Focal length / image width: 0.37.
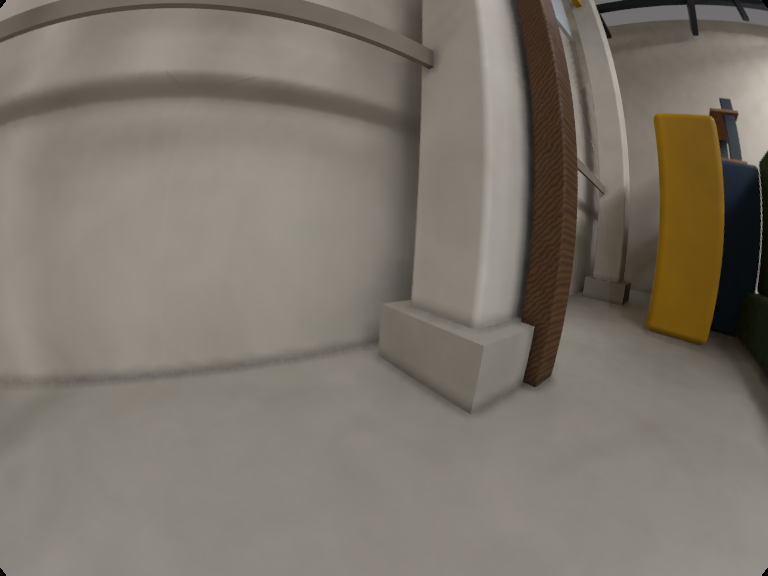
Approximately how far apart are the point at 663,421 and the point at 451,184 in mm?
901

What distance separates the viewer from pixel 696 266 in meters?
0.886

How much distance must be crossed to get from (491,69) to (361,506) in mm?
993

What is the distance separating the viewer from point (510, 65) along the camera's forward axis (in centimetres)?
60.8

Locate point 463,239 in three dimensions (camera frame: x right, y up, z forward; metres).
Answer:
(0.201, 0.122, 0.697)

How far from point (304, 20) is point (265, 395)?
0.951 m

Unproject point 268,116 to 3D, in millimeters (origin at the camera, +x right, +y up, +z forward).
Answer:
(-333, 494, 676)

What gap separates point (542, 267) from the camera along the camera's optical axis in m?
0.691

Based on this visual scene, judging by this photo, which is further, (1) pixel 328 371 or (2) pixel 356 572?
(1) pixel 328 371

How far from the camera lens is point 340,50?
0.731m

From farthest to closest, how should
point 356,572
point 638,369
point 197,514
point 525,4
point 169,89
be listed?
point 638,369 → point 525,4 → point 169,89 → point 197,514 → point 356,572

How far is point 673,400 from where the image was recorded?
1.706 feet

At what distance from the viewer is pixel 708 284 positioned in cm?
82.4

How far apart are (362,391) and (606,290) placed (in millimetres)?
2364

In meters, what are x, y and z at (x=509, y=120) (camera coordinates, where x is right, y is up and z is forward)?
(0.340, 0.454, 0.632)

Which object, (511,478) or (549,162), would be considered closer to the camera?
(511,478)

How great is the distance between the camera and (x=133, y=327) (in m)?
0.569

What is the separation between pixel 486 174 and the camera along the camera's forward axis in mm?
620

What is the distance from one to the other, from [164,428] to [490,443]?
69.6 centimetres

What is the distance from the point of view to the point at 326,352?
36.80 inches

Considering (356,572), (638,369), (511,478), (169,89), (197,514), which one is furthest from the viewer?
(638,369)

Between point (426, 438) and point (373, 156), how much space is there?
0.846 meters

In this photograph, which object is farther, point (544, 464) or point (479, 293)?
point (479, 293)
